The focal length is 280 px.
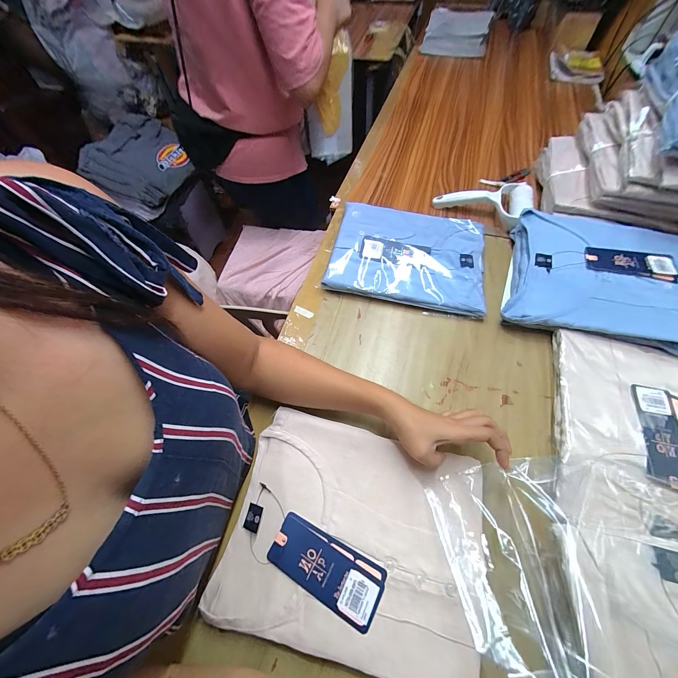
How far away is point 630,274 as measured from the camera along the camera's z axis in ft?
1.393

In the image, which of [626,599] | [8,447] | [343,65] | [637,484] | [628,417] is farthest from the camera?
[343,65]

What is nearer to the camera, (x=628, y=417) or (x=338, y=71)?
(x=628, y=417)

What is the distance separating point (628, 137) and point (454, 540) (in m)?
0.679

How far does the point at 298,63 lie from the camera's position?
1.784ft

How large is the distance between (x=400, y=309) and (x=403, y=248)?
0.111 metres

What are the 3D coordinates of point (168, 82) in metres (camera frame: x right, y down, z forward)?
(-0.783, -1.173, 1.305)

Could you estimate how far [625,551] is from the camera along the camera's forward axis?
0.260 meters

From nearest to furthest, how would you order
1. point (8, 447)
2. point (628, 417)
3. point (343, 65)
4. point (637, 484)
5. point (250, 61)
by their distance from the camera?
point (8, 447) → point (637, 484) → point (628, 417) → point (250, 61) → point (343, 65)

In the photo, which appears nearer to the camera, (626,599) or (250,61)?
(626,599)

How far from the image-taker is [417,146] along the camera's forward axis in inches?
34.29

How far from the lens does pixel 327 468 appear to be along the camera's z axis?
0.342 metres

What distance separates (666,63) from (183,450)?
0.870 meters

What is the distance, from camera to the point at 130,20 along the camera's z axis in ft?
3.899

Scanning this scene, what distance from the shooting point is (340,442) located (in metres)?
0.351

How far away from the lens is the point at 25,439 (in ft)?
0.442

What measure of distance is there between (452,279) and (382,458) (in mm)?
310

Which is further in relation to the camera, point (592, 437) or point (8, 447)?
point (592, 437)

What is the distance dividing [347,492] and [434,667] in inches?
6.24

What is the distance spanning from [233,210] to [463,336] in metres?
1.621

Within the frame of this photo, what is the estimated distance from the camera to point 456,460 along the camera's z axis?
34.0 centimetres

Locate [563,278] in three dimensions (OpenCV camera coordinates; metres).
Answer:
(0.342, -0.092, 0.434)

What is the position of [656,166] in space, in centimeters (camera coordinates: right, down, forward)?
(46.1, -25.0, 41.4)
